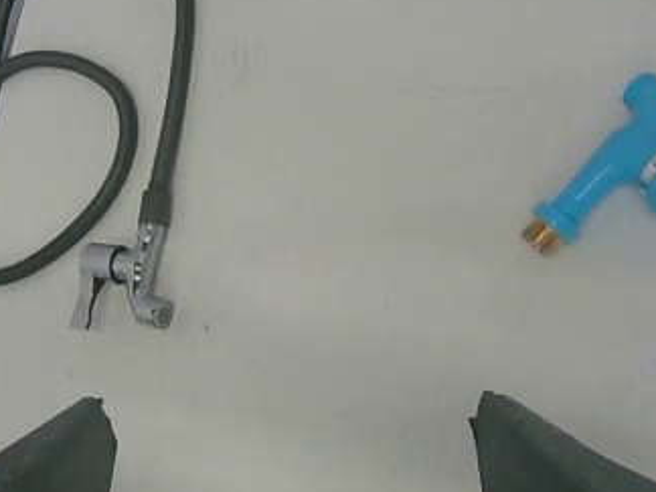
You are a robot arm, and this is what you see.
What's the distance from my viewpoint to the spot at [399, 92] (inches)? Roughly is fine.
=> Close to 20 in.
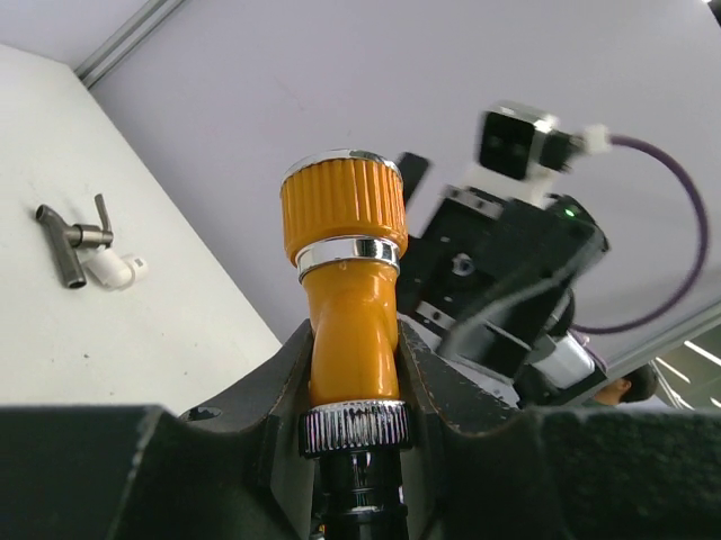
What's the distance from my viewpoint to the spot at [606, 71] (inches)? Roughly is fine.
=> Close to 29 in.
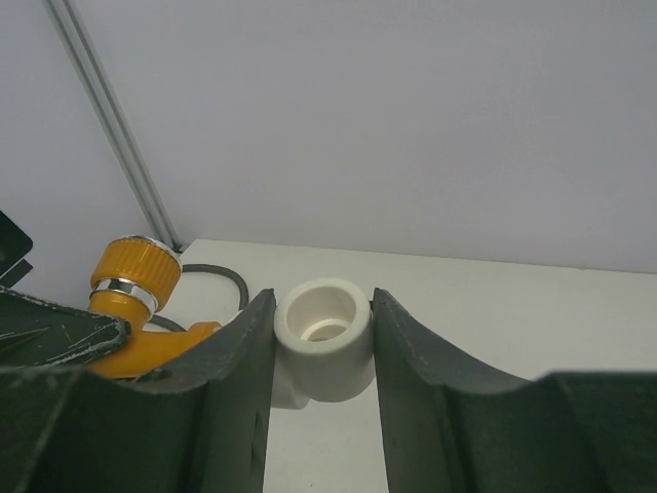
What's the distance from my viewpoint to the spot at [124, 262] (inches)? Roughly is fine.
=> Close to 7 in.
